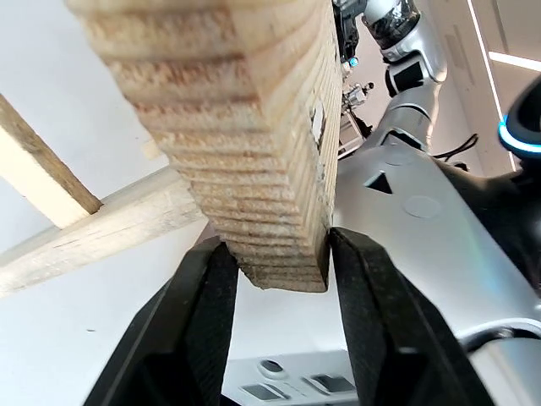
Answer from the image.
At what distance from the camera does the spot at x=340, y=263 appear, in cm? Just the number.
8.7

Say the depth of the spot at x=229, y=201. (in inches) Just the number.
2.7

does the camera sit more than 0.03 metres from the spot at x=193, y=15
yes

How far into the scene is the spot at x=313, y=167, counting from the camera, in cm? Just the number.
8.1

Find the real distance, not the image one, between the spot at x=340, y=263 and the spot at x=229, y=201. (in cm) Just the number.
4.4

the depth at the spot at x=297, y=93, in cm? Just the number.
6.9

